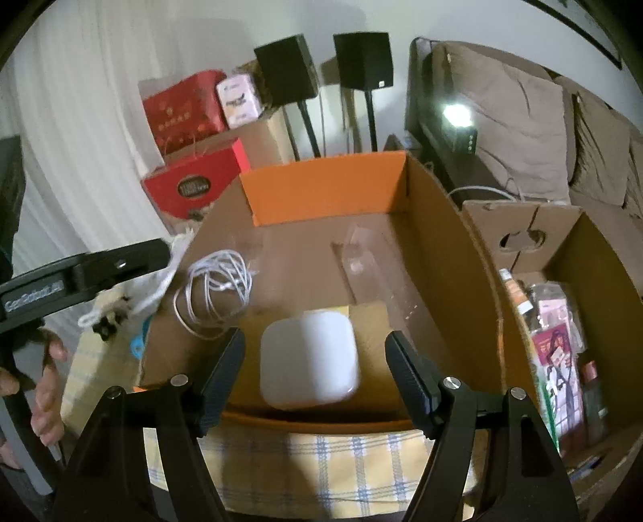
Guess how far the point at (198, 91) is from the lens. [millimetres] Return JSON.
Answer:
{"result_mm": 494}
Can you see the open orange cardboard box? Return JSON.
Answer:
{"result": true}
how far away is the point at (375, 172) from the camera in this shot
[millimetres] Return JSON.
Answer:
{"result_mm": 298}
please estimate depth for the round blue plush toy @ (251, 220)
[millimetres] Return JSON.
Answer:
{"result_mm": null}
